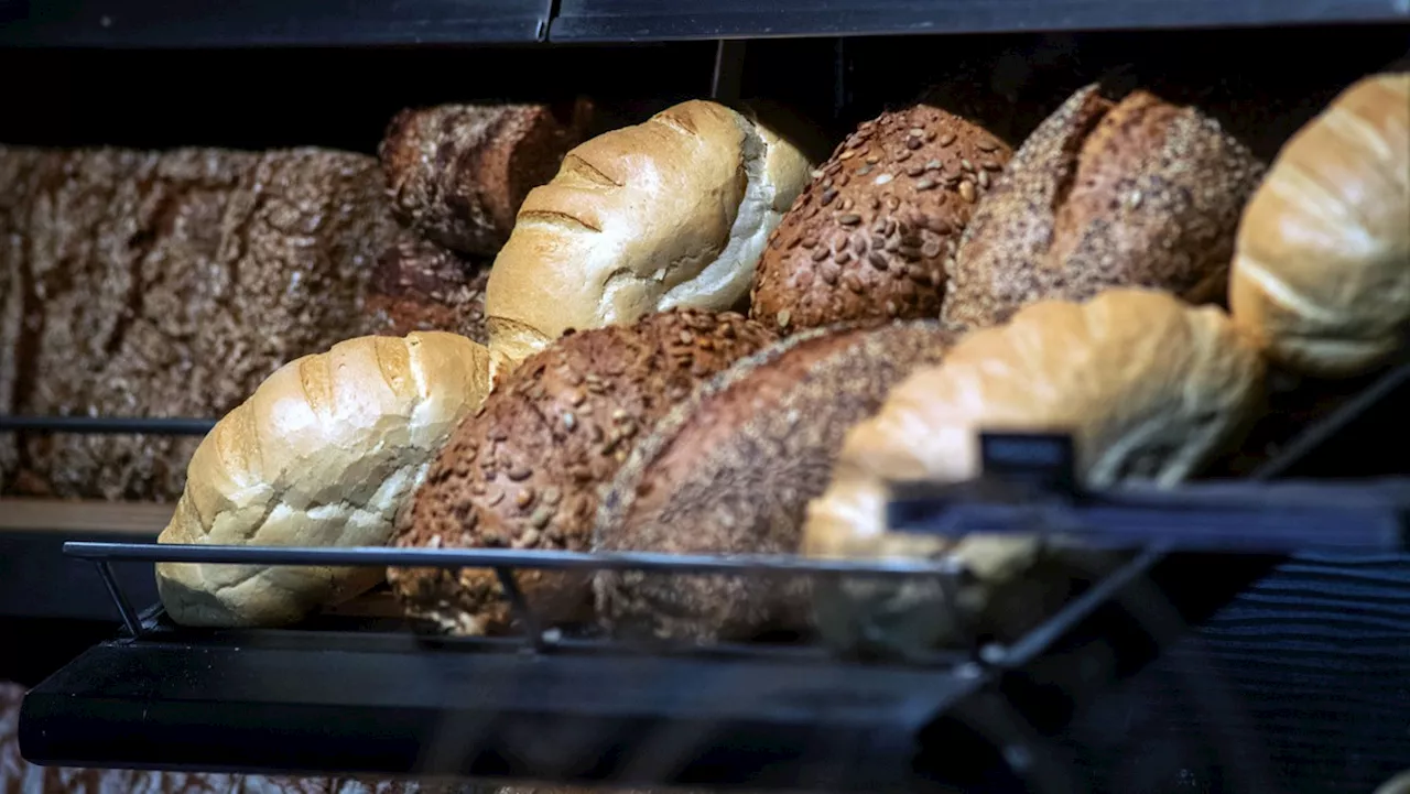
Let me know the depth of the loaf of bread at pixel 1028,382. -> roughly 909 millimeters
Find the distance between the point at 553,431 and the camera. -> roughly 1087 millimeters
Could you figure out which of the dark rye bread loaf at pixel 554,458 and the point at 903,507 is farther away? -> the dark rye bread loaf at pixel 554,458
distance from camera to the point at 988,481? -> roughly 840 millimeters
I'd like the distance from the camera to the point at 1379,139. -> roughly 924 millimeters
